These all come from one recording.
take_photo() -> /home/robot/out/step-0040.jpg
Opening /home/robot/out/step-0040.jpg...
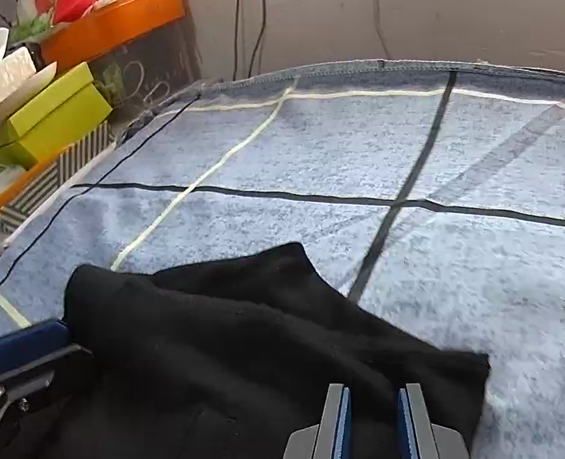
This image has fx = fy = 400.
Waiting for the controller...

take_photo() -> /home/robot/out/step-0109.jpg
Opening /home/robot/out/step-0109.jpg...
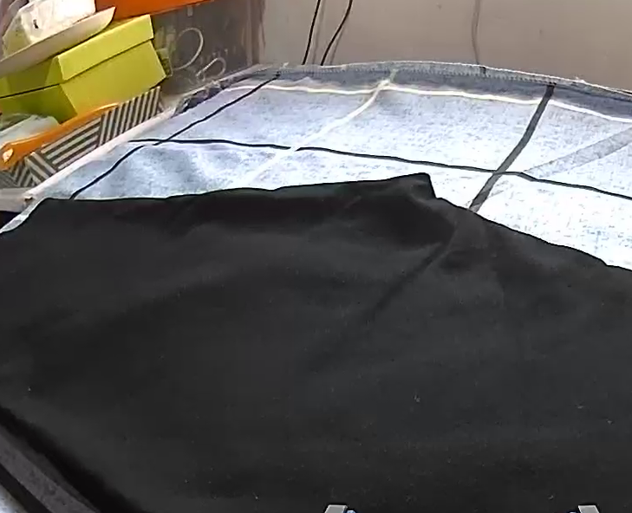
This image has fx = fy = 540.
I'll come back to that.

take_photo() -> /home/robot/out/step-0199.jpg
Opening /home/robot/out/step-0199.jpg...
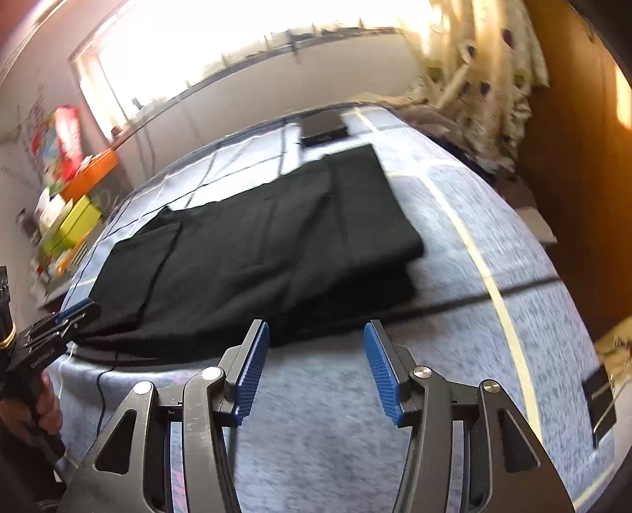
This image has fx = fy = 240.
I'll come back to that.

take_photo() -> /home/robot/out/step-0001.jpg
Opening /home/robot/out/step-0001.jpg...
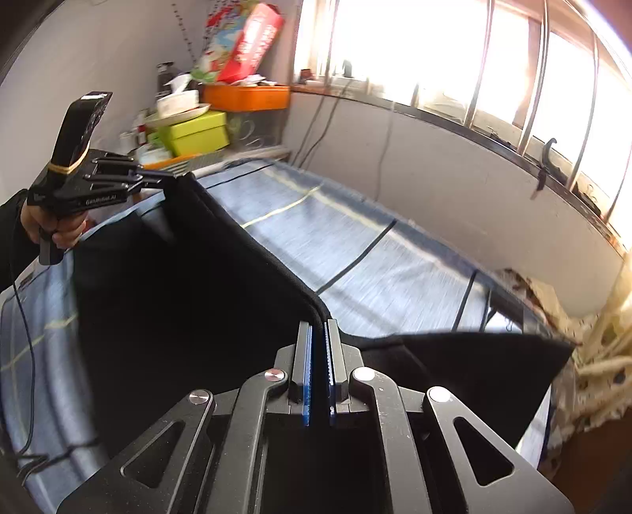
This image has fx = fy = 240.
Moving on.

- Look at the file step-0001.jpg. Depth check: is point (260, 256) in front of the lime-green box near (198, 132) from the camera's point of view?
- Yes.
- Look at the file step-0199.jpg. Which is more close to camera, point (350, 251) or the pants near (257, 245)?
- Point (350, 251).
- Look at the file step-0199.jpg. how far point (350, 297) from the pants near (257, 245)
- 9.1 centimetres.
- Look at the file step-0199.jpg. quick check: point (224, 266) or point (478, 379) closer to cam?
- Point (478, 379).
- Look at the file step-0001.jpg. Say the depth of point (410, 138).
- 49.4 centimetres.
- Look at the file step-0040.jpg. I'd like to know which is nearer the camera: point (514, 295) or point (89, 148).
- Point (514, 295).
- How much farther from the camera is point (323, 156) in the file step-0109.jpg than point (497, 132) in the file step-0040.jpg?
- 15.5 centimetres.
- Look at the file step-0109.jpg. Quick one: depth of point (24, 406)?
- 21.6 centimetres.
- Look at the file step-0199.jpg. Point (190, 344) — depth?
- 15.1 centimetres.
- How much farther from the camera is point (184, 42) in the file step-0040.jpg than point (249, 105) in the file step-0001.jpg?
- 14.1 centimetres.
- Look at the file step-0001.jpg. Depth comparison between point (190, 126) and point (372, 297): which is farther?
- Point (190, 126).
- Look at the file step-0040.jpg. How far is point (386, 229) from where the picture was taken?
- 19.9 centimetres.
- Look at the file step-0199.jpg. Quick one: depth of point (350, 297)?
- 13.9 centimetres.
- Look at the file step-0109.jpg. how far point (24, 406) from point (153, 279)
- 9.5 centimetres.
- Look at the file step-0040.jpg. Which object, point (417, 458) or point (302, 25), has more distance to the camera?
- Point (302, 25).
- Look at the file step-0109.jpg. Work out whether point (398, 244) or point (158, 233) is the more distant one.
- Point (158, 233).
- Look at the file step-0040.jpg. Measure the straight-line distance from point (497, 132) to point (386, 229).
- 12.7 centimetres.
